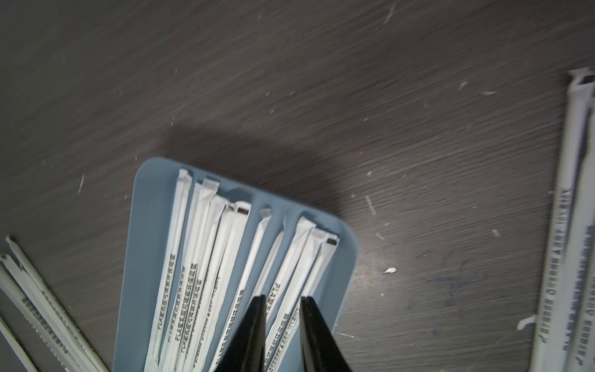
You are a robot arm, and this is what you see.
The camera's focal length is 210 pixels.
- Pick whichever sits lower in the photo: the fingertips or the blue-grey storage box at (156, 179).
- The fingertips
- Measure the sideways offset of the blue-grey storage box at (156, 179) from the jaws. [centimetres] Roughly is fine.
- Left: 12 cm
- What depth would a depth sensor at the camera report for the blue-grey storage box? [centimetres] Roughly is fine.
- 18 cm
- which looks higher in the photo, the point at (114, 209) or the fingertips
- The point at (114, 209)
